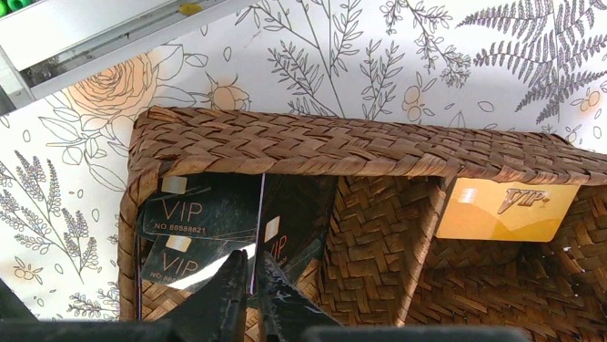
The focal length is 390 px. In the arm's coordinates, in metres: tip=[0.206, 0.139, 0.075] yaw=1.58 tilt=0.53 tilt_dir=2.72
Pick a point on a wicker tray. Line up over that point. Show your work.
Wicker tray: pixel (398, 277)
Going straight down, the gripper lands at: (229, 211)
Offset right in the picture ≈ 0.061 m
Offset up in the picture ≈ -0.014 m
Picture right, in the arm's axes = (cos(yaw), sin(yaw)) = (cos(1.58), sin(1.58)) = (-0.009, 1.000)
Picture up, in the arm's axes = (-sin(yaw), cos(yaw)) = (-1.000, -0.009)
Move = offset right × picture right + offset up × picture up = 0.061 × (-0.009, 1.000) + (-0.014) × (-1.000, -0.009) = (0.013, 0.061) m
New position = tip + move = (0.206, 0.139) + (0.013, 0.061) = (0.219, 0.200) m
Distance to move = √(0.013² + 0.061²) = 0.062 m
Already lined up (within 0.02 m)? 0.062 ≥ 0.02, so no
